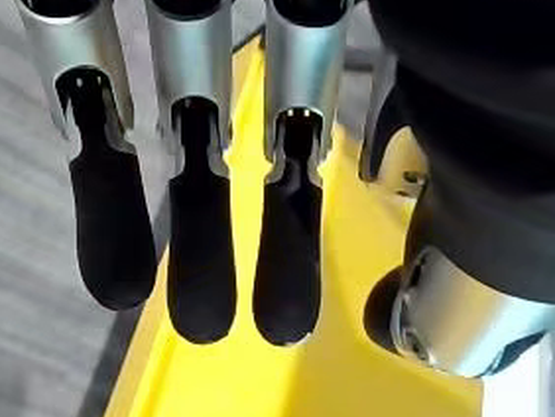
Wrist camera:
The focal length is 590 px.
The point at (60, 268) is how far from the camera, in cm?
Its depth is about 64.7 cm.
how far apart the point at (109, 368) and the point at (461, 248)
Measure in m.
Roughly 0.601 m in a straight line.
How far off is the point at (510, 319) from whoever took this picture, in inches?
Roughly 4.9 in from the viewpoint.
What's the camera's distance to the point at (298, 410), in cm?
Around 52.8 cm.
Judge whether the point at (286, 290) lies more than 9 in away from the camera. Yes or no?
No.
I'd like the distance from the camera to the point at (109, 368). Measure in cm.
About 65.0 cm from the camera.
